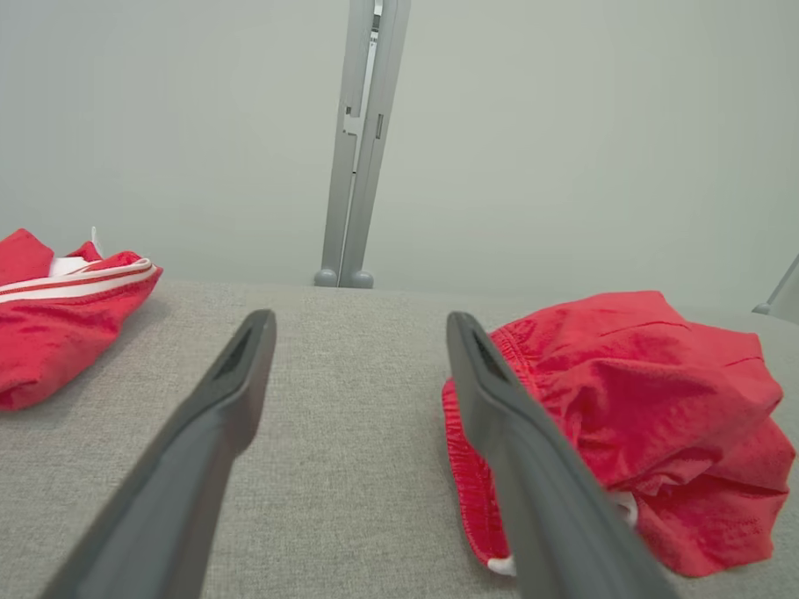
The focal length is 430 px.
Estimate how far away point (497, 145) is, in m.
0.677
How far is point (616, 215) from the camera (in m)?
0.767
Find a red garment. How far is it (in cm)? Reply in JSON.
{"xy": [653, 387], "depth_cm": 17.8}
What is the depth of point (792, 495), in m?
0.264
